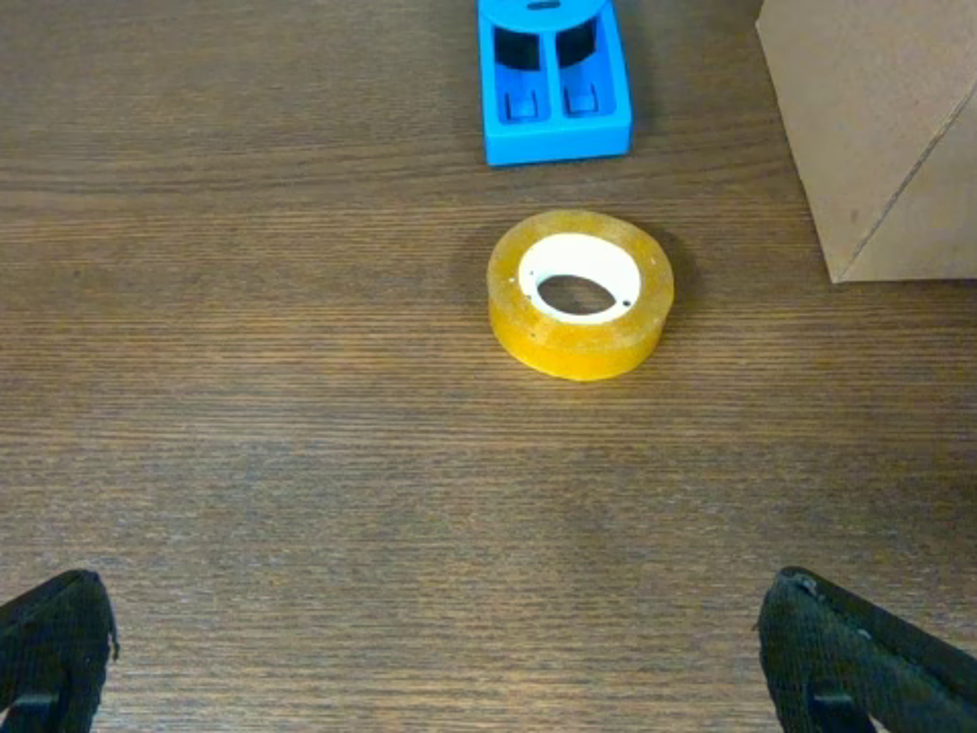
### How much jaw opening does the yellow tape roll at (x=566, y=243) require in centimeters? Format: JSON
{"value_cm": 5.5}

